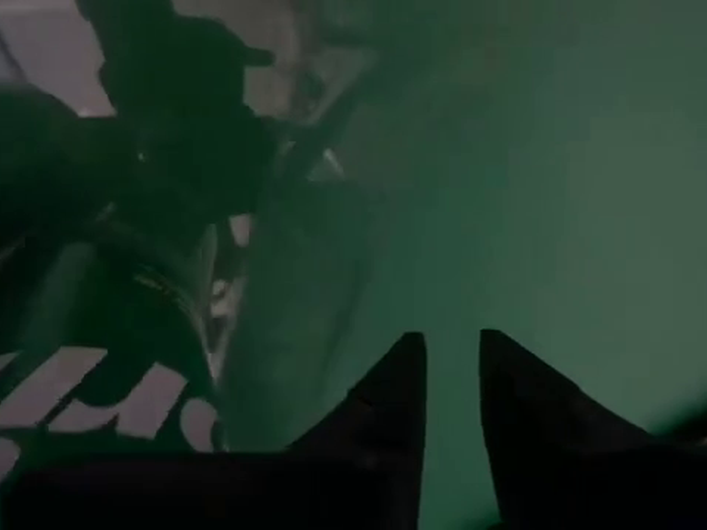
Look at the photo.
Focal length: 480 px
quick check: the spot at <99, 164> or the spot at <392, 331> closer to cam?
the spot at <99, 164>
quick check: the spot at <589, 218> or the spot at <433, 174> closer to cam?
the spot at <433, 174>
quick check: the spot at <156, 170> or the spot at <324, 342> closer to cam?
the spot at <156, 170>
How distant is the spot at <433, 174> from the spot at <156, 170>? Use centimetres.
approx. 10.3 cm
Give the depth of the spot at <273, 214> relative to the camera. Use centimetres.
approx. 18.2 cm
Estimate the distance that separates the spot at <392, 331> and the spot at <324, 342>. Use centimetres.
approx. 3.1 cm
